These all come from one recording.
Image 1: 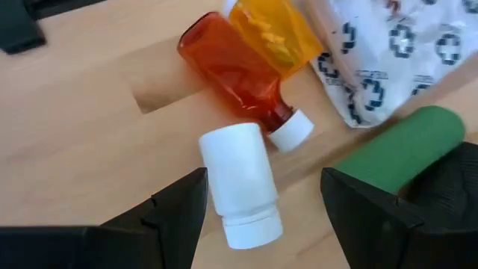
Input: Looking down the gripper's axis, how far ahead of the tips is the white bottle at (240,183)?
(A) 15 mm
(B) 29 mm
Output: B
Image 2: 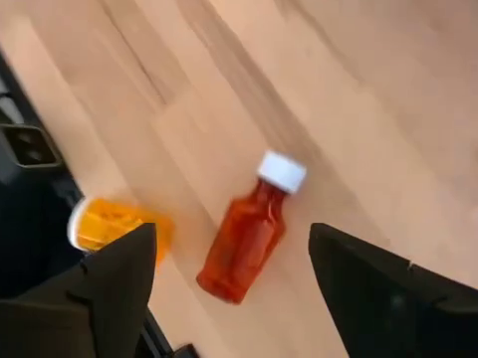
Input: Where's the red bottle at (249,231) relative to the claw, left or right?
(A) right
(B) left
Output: A
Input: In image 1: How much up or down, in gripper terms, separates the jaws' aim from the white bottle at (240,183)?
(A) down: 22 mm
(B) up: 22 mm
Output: A
